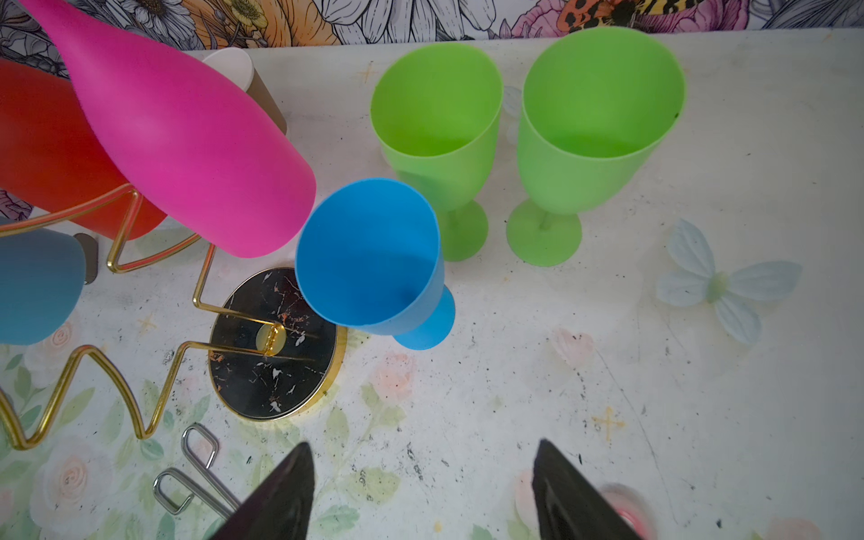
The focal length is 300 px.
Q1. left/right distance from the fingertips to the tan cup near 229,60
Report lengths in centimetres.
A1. left by 22.0

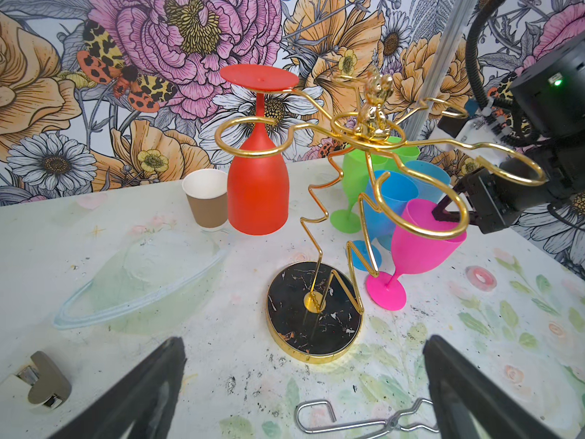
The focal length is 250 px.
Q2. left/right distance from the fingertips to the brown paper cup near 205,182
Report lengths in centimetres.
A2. left by 18.8

